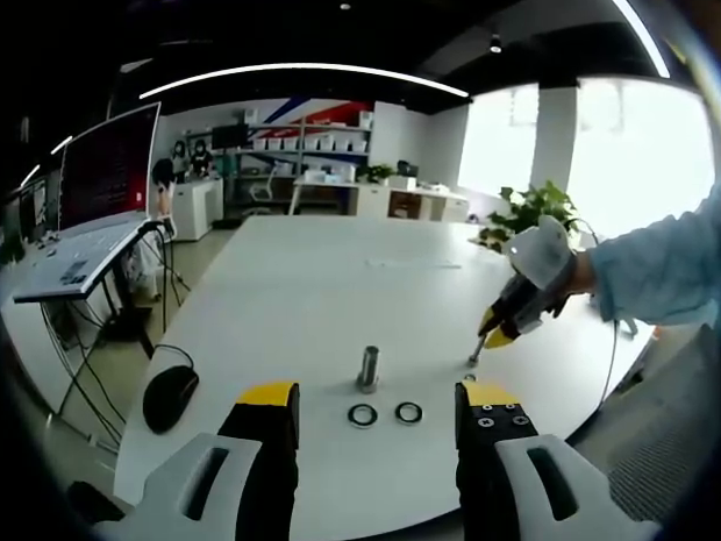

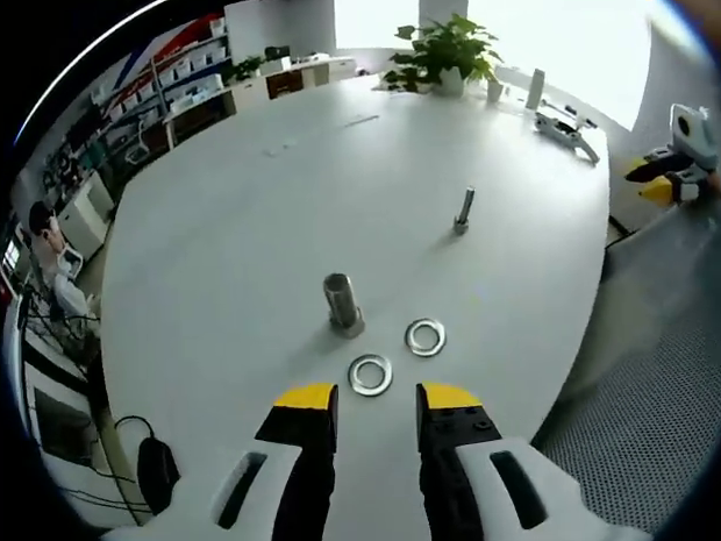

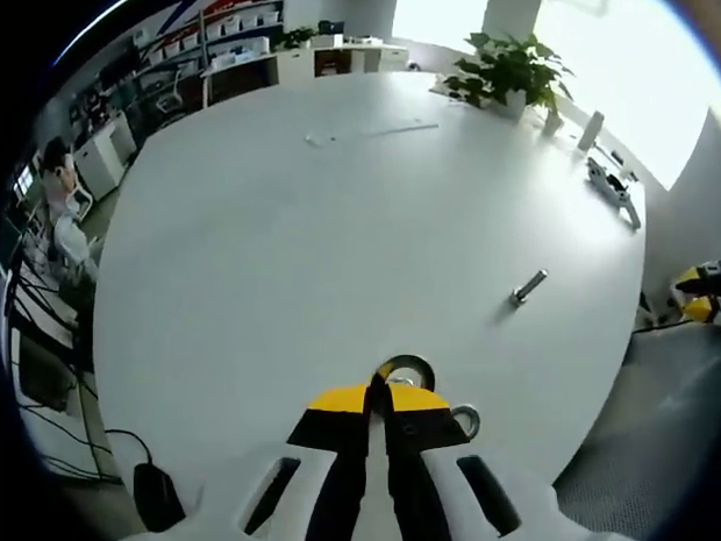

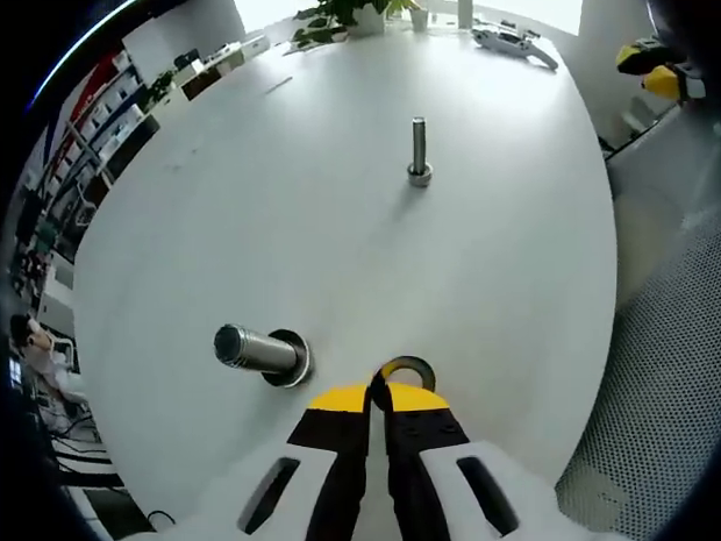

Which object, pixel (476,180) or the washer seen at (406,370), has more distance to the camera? Pixel (476,180) sits farther back.
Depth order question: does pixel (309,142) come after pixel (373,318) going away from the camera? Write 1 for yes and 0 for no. 1
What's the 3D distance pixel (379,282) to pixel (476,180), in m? Around 0.124 m.
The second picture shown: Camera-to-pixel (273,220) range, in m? Pixel (273,220) sits about 0.312 m away.
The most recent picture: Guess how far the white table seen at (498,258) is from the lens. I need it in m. It's roughly 0.154 m from the lens.
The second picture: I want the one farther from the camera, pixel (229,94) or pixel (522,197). The farther one is pixel (229,94).
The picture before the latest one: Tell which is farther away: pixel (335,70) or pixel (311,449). Pixel (335,70) is more distant.
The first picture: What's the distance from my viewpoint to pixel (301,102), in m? It's 4.581 m away.
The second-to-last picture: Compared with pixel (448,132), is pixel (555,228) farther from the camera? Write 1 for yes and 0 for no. 0
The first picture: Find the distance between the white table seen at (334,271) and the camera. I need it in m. I'd say 0.617 m.
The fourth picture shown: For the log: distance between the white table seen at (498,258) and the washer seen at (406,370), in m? ~0.099 m
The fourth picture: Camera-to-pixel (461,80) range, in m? I'd estimate 0.280 m.
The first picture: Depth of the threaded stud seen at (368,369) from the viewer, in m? Approximately 0.283 m.
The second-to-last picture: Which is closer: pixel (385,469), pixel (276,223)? Pixel (385,469) is nearer the lens.
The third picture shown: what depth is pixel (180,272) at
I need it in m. 0.241 m, roughly.
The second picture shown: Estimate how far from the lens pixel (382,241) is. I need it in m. The camera is 0.274 m from pixel (382,241).
